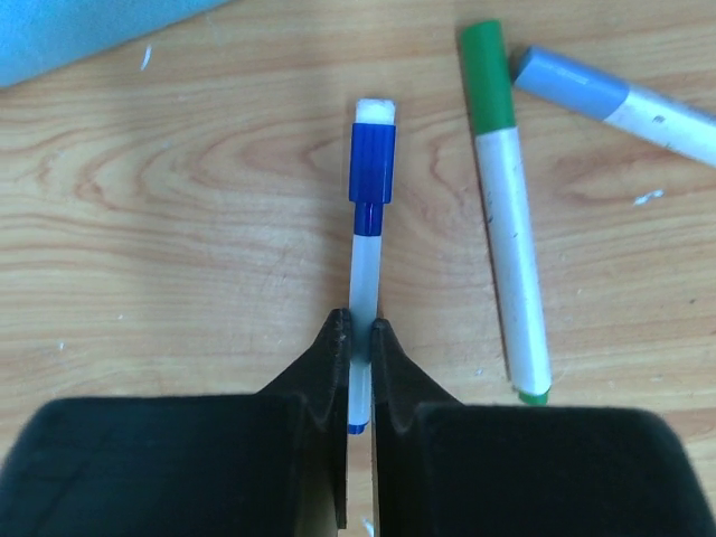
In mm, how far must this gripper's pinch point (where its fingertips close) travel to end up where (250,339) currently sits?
41

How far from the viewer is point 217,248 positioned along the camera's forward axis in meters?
0.147

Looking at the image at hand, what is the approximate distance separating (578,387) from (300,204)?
11.8cm

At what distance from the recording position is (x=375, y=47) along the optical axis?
132 mm

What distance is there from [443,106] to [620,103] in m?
0.051

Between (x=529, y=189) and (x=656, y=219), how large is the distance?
44 mm

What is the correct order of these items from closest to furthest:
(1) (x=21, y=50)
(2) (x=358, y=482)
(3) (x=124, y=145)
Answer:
(1) (x=21, y=50) → (3) (x=124, y=145) → (2) (x=358, y=482)

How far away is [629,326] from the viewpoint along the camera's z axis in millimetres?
152

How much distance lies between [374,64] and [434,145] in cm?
3.1

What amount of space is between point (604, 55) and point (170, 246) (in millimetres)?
151

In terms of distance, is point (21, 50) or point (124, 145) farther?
point (124, 145)

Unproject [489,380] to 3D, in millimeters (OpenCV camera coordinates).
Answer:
(45, 39, 157)

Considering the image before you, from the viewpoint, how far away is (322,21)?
0.131 m

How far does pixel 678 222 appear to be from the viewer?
0.143 meters

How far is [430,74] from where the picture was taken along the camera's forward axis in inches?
5.26

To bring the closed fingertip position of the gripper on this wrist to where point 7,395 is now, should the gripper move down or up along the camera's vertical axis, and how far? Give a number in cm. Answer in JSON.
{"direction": "down", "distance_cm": 2.8}

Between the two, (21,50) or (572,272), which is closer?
(21,50)

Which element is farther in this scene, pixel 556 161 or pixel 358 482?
pixel 358 482

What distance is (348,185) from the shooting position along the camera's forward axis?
142mm

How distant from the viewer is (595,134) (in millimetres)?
137

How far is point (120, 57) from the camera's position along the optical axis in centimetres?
13.4

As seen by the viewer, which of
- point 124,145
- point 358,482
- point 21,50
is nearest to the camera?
point 21,50

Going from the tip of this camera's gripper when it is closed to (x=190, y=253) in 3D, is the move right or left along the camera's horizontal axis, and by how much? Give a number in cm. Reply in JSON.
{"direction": "left", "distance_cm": 5.8}

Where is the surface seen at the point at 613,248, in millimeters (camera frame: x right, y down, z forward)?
(83, -8, 145)

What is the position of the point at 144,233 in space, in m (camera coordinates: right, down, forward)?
(-0.074, -0.013, 0.147)

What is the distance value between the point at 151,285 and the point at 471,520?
147 mm

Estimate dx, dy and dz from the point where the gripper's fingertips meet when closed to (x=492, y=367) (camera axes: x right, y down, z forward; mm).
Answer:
(46, 15, 7)
